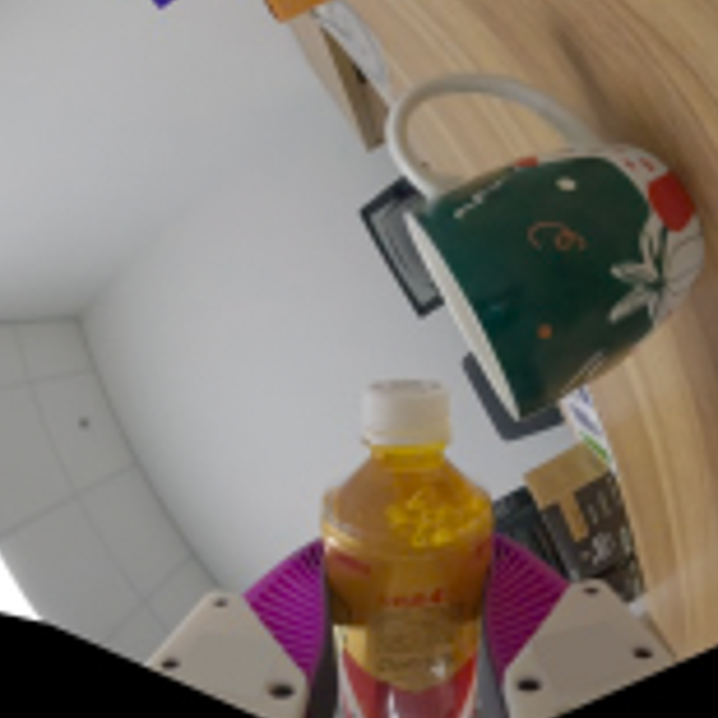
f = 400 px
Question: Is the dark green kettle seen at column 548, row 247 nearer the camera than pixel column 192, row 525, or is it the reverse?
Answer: The dark green kettle seen at column 548, row 247.

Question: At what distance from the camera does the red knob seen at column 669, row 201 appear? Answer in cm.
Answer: 9.2cm.

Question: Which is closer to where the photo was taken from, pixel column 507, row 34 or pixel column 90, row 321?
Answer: Pixel column 507, row 34.

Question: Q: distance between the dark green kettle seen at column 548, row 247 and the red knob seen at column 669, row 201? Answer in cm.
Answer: 5.3cm.

